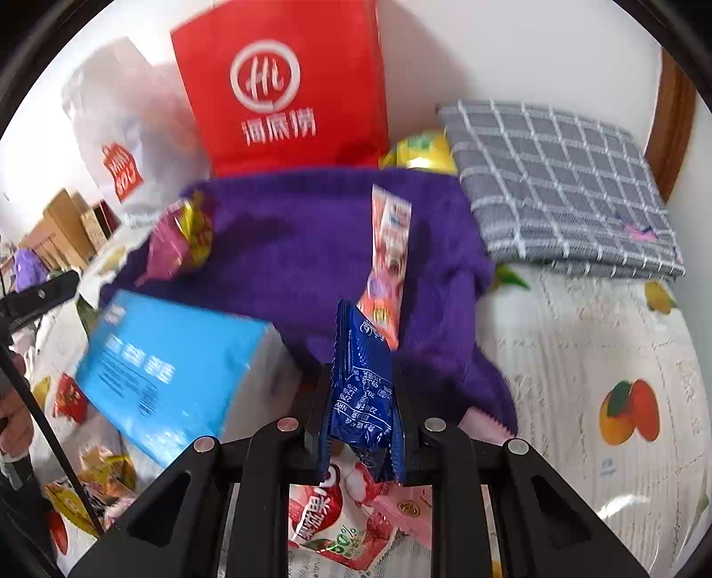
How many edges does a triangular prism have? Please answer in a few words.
It has nine edges.
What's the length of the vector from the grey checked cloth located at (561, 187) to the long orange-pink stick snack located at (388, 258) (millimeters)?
218 millimeters
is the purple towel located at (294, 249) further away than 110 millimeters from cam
yes
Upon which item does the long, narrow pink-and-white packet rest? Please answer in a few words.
On the purple towel.
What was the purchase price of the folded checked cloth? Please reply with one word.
Unknown
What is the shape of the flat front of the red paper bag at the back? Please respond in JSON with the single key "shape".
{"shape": "rectangular"}
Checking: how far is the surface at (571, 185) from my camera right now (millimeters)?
215 millimeters
